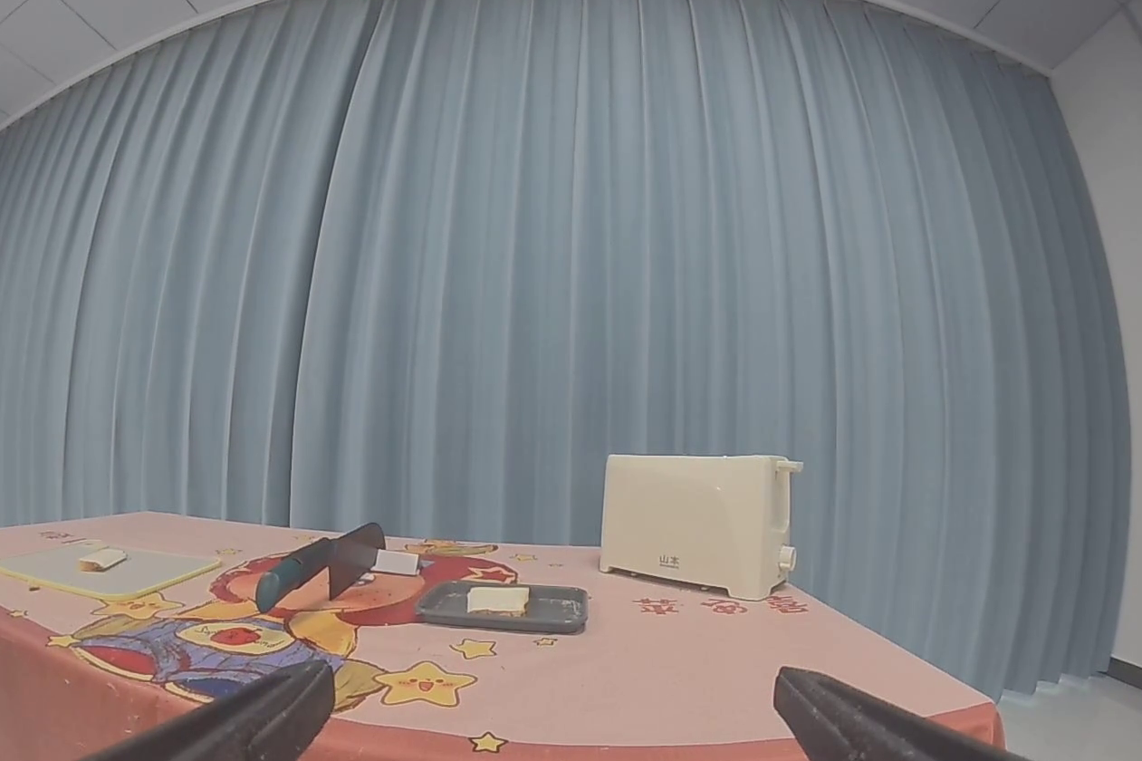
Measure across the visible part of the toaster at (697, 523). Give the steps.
Physical span ≈ 23.1 cm
Opposite edges: (602, 517), (789, 529)
Span in pixels = √((789 - 602)² + (529 - 517)²) = 187 px
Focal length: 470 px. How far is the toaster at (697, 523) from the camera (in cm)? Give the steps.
Distance = focal length × physical span / span in pixels = 470 × 23.1 / 187 = 58.1 cm
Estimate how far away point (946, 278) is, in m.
1.265
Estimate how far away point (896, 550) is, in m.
1.269
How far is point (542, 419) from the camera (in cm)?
129.9
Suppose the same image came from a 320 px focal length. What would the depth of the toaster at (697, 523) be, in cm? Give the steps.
Distance = focal length × physical span / span in pixels = 320 × 23.1 / 187 = 39.5 cm
